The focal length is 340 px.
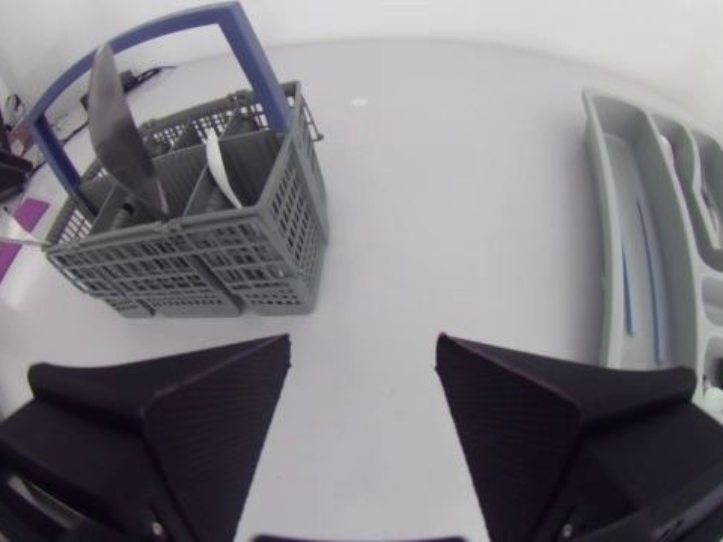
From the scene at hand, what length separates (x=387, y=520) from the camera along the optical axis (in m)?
0.170

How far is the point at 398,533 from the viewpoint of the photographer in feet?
0.536

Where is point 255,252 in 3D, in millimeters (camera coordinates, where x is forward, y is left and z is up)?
(198, 63, 11)

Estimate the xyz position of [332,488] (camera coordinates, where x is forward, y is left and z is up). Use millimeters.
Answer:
(186, 19, -139)

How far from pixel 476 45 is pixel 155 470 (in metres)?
0.698

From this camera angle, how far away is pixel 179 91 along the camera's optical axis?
616mm

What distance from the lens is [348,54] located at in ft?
1.782

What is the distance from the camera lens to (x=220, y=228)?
18.1 cm

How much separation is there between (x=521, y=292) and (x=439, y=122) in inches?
9.41

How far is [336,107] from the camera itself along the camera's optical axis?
16.92 inches

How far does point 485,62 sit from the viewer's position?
46.4cm

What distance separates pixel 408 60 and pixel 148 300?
0.518 metres

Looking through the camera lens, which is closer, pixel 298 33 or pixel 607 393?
pixel 607 393

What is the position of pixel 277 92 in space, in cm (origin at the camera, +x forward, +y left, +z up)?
(17.9, 5.0, 10.5)

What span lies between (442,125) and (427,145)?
0.044m

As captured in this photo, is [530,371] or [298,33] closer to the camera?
[530,371]

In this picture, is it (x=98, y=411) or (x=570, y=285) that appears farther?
(x=570, y=285)

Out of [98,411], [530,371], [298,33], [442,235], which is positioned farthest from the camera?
[298,33]

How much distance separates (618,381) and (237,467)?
9.2cm

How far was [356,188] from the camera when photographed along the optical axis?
32.9 centimetres

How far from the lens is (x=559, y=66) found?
44.2 centimetres

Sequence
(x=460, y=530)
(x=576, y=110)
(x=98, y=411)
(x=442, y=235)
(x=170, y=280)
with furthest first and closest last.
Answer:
(x=576, y=110) → (x=442, y=235) → (x=170, y=280) → (x=460, y=530) → (x=98, y=411)

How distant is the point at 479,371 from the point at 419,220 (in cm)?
22.4
